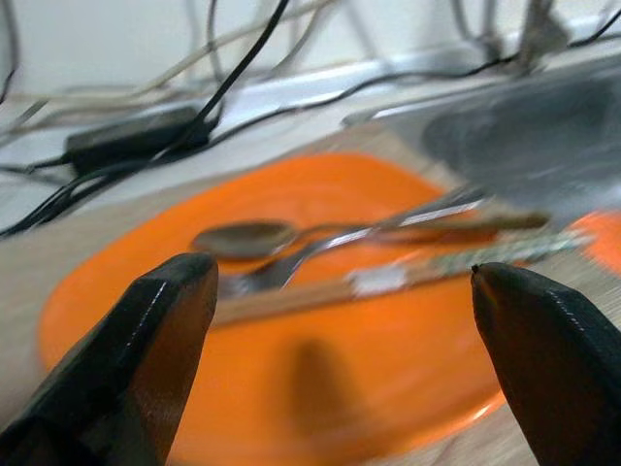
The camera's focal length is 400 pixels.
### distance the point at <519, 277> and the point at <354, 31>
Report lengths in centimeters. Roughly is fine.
approx. 44 cm

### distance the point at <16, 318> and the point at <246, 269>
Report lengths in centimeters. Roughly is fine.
approx. 13 cm

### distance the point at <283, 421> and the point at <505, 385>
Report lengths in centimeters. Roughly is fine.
approx. 9 cm

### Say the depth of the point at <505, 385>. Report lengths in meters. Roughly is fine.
approx. 0.09 m

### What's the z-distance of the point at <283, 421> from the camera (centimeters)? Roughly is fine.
approx. 14 cm

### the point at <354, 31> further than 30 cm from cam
yes

